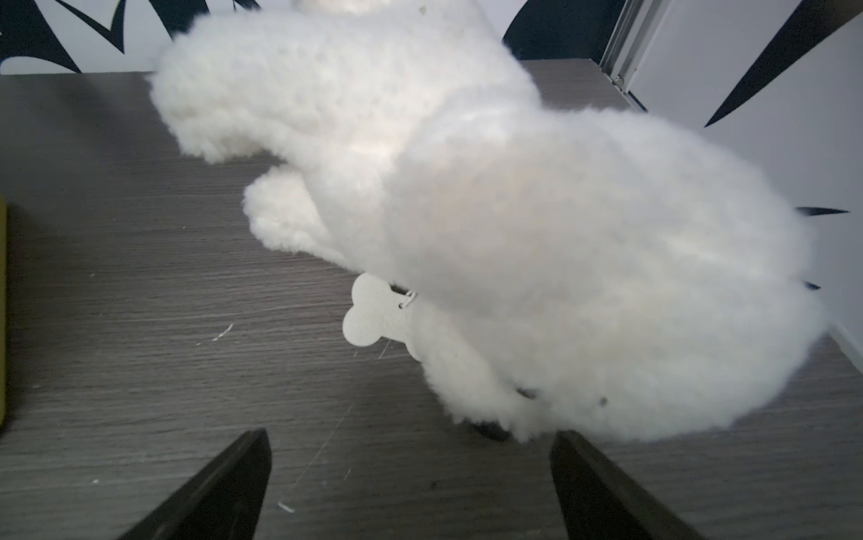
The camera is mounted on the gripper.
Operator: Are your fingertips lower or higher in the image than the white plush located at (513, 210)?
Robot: lower
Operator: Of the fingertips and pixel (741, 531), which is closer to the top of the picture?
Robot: the fingertips
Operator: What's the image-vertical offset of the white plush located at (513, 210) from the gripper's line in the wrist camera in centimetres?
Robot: 7.0 up
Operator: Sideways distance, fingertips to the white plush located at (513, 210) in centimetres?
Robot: 2.0 right
